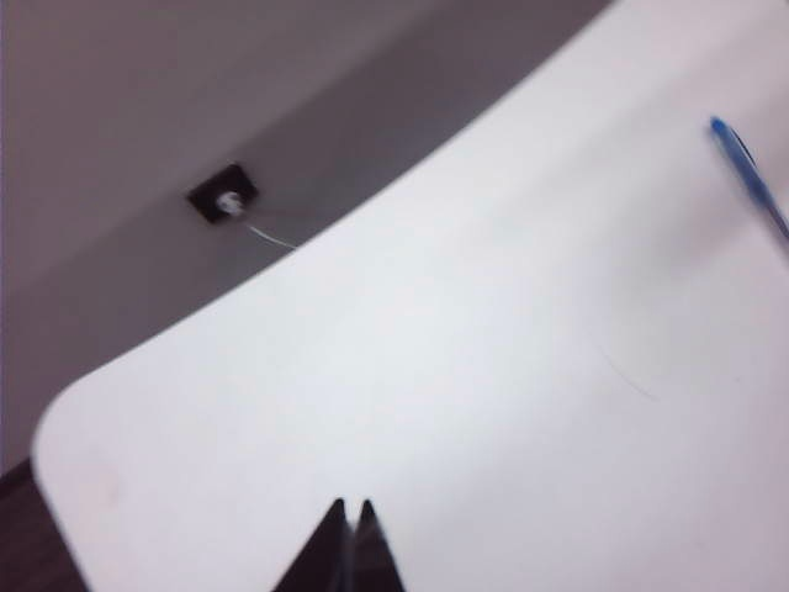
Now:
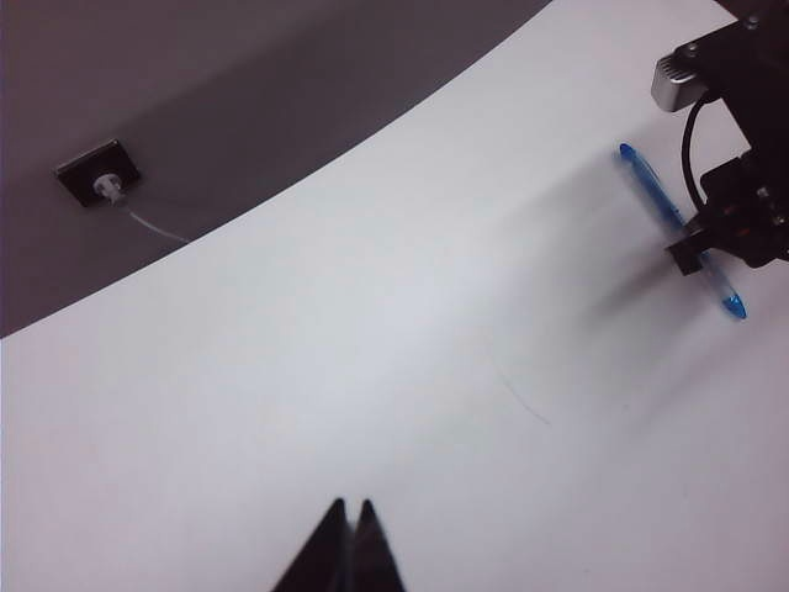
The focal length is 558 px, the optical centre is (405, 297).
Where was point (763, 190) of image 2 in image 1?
moved
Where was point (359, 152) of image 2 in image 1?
[452, 151]
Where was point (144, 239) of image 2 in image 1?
[260, 250]
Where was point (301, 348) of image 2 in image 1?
[406, 338]
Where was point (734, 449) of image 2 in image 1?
out of view
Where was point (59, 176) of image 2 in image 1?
[188, 198]
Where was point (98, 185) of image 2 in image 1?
[221, 204]
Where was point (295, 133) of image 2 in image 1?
[391, 139]
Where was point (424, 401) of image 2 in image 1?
[526, 385]
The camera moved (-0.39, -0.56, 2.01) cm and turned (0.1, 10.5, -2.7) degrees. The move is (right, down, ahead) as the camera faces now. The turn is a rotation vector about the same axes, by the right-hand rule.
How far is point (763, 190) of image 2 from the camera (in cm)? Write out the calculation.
Same point in image 1: it moved, so can't triangulate
Estimated depth ~ 29.1 cm
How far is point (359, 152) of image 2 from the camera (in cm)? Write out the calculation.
Same point in image 1: (452, 151)
Lens distortion: small
Without the rotation = (452, 151) rotated by (-0.1, -10.5, 2.7) degrees = (356, 152)
Disparity in x = 356 - 359 = -3 px, too small to triangulate
Estimated depth ~ 42.4 cm
